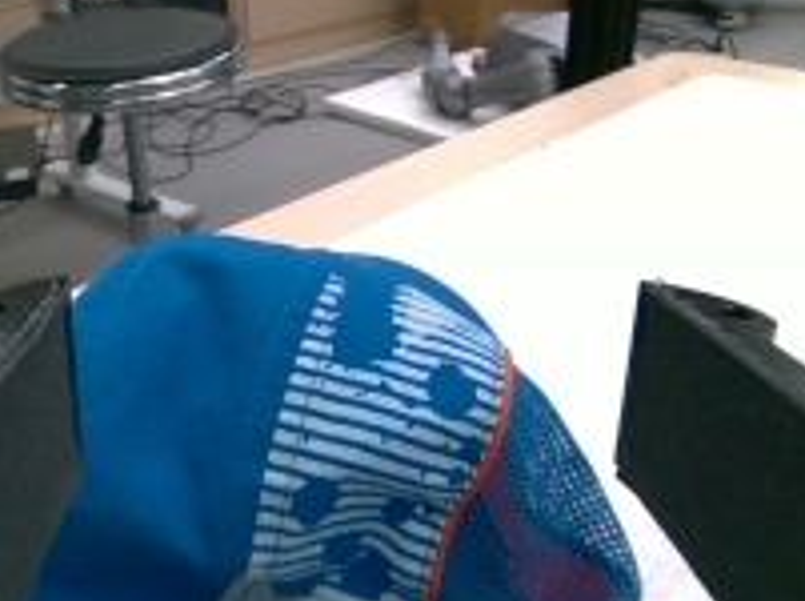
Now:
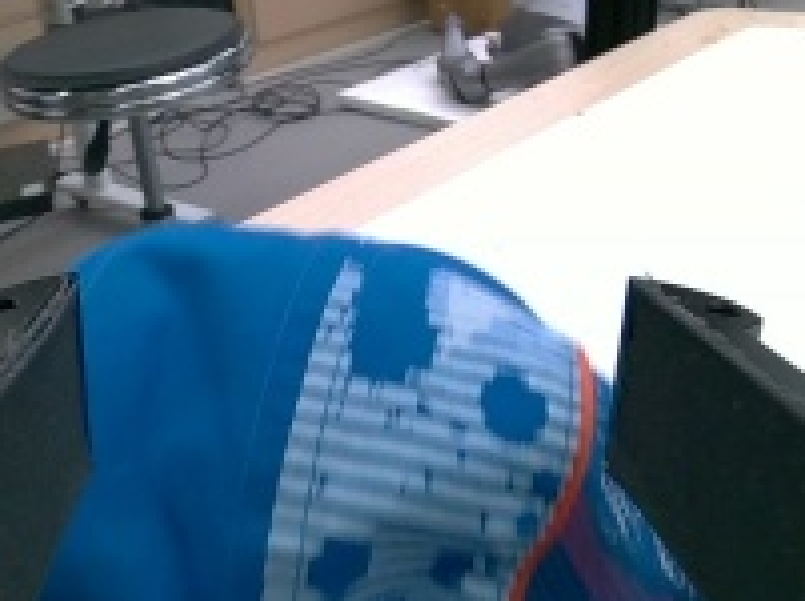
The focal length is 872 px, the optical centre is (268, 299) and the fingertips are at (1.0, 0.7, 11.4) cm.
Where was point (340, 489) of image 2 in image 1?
[319, 442]
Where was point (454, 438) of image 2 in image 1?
[406, 411]
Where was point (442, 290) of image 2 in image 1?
[405, 298]
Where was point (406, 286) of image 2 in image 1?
[377, 294]
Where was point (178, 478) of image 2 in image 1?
[197, 430]
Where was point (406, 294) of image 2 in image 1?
[377, 300]
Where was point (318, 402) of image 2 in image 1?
[306, 377]
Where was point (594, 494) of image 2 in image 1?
[513, 460]
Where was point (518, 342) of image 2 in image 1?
[459, 341]
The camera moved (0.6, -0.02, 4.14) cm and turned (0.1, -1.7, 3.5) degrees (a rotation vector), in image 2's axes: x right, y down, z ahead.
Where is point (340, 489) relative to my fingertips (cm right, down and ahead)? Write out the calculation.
Same point in image 1: (319, 442)
Lens distortion: small
Without the rotation = (319, 442) rotated by (-0.1, 1.7, -3.5) degrees = (354, 440)
Disparity in y = 440 - 489 = -49 px
Pixels from centre = 440 - 299 = 141 px
Depth = (focal length × move down - pixels from centre × move ahead) / disparity = (872 × (-0.02) - 141 × 4.14) / (-49) = (-17.44 - 583.74) / (-49) = -601.18 / (-49) = 12.3 cm
Right of the camera = (x - centre x) × depth / focal length = (340 - 268) × 12.3 / 872 = 1.0 cm
Down from the camera = (y - centre y) × depth / focal length = (489 - 299) × 12.3 / 872 = 2.7 cm
Offset = (right, down, depth) - fingertips = (1.0, 2.7, 12.3) - (1.0, 0.7, 11.4) = (0.0, 2.0, 0.9) cm
If I closed now, would that point be between the fingertips? no
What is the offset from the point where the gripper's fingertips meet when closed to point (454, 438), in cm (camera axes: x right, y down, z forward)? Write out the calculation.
Same point in image 1: (406, 411)
Lens distortion: small
Without the rotation = (406, 411) rotated by (-0.1, 1.7, -3.5) degrees = (439, 404)
Disparity in y = 404 - 438 = -34 px
Pixels from centre = 404 - 299 = 105 px
Depth = (focal length × move down - pixels from centre × move ahead) / disparity = (872 × (-0.02) - 105 × 4.14) / (-34) = (-17.44 - 434.7) / (-34) = -452.14 / (-34) = 13.3 cm
Right of the camera = (x - centre x) × depth / focal length = (454 - 268) × 13.3 / 872 = 2.8 cm
Down from the camera = (y - centre y) × depth / focal length = (438 - 299) × 13.3 / 872 = 2.1 cm
Offset = (right, down, depth) - fingertips = (2.8, 2.1, 13.3) - (1.0, 0.7, 11.4) = (1.8, 1.4, 1.9) cm
If I closed now, would that point be between the fingertips? no
